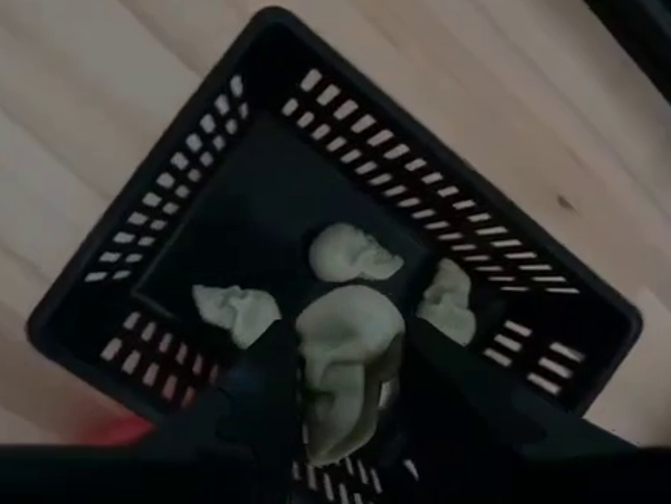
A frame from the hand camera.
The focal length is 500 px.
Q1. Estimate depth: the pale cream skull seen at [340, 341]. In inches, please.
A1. about 4 in

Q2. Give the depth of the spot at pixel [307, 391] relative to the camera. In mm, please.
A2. about 98 mm

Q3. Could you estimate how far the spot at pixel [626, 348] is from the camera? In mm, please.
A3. about 171 mm

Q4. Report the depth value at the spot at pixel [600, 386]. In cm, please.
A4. about 17 cm

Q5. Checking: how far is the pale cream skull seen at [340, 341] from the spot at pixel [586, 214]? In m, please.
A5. about 0.17 m

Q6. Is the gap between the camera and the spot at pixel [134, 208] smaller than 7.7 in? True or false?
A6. true

